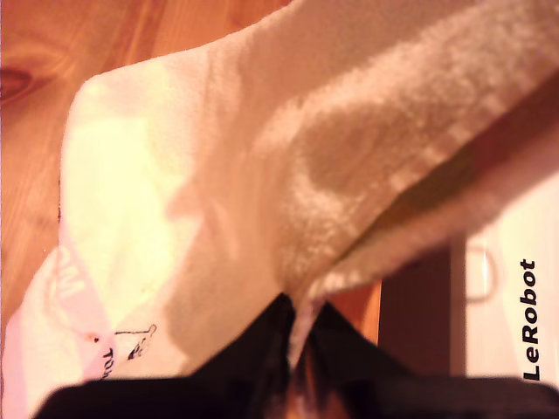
Which is more close to camera, the spot at (101, 17) or the spot at (165, 344)? Answer: The spot at (165, 344).
How long would a straight line from the spot at (101, 17) to the spot at (230, 353) be? Answer: 0.306 m.
Distance of the spot at (165, 128) relative to the spot at (16, 401)? Answer: 0.186 m.
